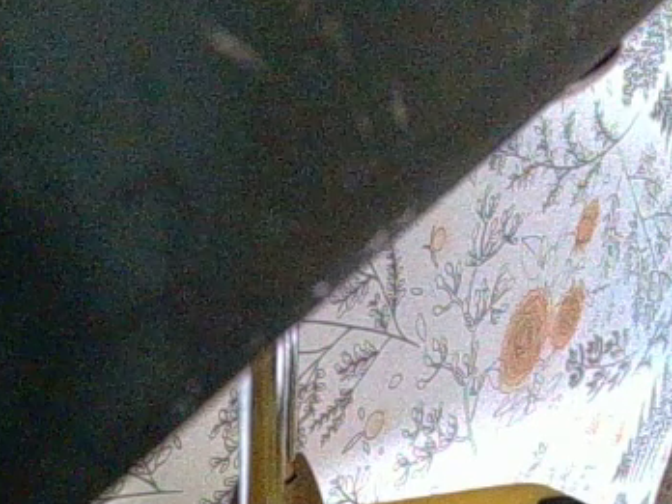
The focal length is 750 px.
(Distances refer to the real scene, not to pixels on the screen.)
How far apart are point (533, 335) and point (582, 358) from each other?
0.069 meters

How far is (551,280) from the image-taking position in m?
0.292

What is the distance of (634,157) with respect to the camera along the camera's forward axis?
33.2 centimetres

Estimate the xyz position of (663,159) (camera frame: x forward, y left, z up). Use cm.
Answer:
(36.9, -15.1, 4.2)

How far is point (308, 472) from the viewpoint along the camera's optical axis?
95 mm

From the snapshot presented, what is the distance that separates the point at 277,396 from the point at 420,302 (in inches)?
5.25

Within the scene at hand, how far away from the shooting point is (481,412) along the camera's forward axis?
27.1 centimetres

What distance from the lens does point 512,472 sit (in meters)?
0.313

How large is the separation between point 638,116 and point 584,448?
0.170 metres

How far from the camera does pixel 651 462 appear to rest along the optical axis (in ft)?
1.752

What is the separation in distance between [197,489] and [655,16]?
26.0cm

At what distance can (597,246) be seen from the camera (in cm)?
32.5

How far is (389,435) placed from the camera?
0.218 m

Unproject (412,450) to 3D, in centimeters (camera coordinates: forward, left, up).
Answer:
(23.4, -2.4, -6.2)

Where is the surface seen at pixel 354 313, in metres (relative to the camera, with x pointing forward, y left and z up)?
(0.189, -0.004, -0.016)

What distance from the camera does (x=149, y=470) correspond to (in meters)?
0.143

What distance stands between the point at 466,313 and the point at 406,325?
0.036m
